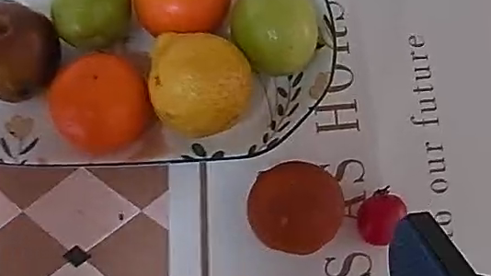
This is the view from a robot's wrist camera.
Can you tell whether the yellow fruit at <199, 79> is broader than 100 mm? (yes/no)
No

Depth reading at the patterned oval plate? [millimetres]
About 380 mm

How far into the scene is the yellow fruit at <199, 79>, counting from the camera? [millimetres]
About 316 mm

